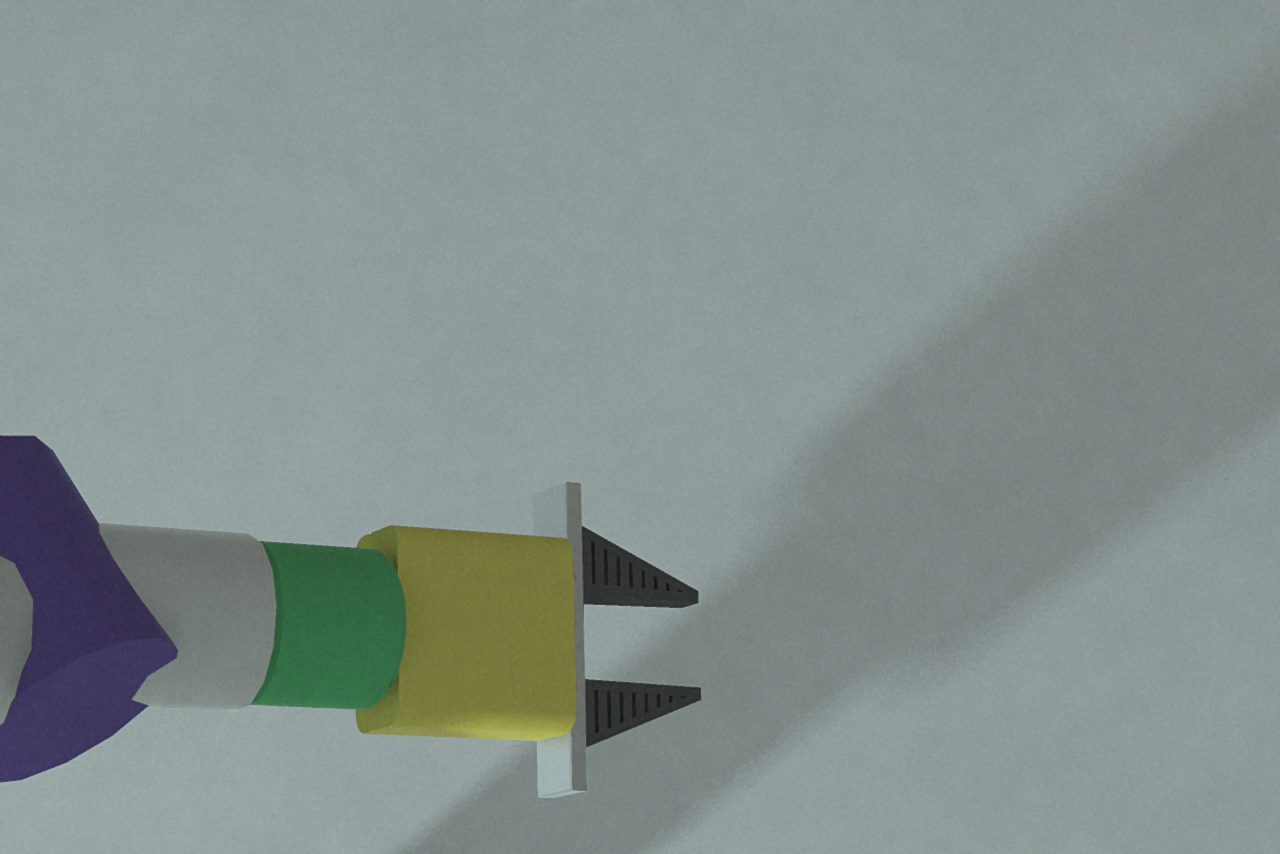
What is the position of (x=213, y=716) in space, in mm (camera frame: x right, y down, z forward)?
(-166, 113, 1288)

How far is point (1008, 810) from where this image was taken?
1.278 metres

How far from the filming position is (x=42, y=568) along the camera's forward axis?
2.972 feet

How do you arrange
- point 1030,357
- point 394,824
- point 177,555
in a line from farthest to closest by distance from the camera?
1. point 1030,357
2. point 394,824
3. point 177,555

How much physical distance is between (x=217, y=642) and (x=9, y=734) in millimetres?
65

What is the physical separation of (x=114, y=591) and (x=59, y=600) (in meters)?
0.018

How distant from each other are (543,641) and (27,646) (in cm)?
17.2

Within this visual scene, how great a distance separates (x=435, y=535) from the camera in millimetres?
987

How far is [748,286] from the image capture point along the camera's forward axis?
1.369m

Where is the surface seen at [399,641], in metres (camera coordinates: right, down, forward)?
(-0.070, 0.062, 0.966)

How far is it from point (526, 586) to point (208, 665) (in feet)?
0.354

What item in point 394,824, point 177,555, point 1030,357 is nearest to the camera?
point 177,555

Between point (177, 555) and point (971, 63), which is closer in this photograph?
point (177, 555)

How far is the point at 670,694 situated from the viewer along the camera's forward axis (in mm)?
1025

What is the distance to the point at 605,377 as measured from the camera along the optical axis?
135.1cm

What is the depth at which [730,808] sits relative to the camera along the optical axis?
1277mm

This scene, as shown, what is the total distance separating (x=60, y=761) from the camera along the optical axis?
3.105 ft

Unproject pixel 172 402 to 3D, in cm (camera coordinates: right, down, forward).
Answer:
(-18.9, -1.0, 134.3)

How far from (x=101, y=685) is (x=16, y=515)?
0.173 feet

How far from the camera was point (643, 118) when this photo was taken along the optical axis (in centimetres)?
140.1

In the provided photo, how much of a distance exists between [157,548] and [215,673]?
39 mm

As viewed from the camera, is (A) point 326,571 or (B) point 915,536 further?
(B) point 915,536

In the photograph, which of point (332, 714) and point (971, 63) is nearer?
point (332, 714)
